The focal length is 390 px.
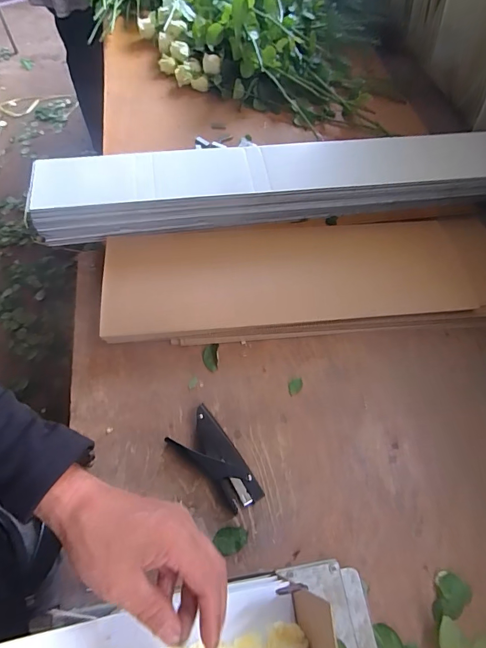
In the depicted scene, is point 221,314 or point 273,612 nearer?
point 273,612

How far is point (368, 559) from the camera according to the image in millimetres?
513

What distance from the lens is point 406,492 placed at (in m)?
0.551

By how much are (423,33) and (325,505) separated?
1.267 metres

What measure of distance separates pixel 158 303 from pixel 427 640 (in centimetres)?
58.9

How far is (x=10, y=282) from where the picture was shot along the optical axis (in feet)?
4.849

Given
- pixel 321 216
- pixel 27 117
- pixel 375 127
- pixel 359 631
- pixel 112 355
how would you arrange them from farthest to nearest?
pixel 27 117
pixel 375 127
pixel 321 216
pixel 112 355
pixel 359 631

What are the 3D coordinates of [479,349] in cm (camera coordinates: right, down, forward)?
(41.7, 4.5, 68.1)

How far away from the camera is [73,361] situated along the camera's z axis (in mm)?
624

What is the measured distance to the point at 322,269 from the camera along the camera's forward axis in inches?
27.12

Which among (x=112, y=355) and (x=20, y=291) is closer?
(x=112, y=355)

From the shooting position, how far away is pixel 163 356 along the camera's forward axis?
0.639m

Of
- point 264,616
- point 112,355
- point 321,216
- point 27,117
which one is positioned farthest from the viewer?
point 27,117

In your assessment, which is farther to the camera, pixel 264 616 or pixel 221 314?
pixel 221 314

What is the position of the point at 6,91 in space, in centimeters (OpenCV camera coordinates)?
(-125.1, -122.9, 202.5)

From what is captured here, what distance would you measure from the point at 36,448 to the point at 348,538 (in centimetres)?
41.9

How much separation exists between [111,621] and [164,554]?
0.140 metres

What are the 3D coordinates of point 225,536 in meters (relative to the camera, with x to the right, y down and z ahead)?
(-0.022, 0.279, 0.515)

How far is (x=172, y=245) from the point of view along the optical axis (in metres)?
0.718

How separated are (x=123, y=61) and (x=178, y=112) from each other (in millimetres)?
268

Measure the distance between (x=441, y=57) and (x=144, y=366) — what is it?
115.0cm

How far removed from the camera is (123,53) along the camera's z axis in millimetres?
1055

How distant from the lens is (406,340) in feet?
2.210
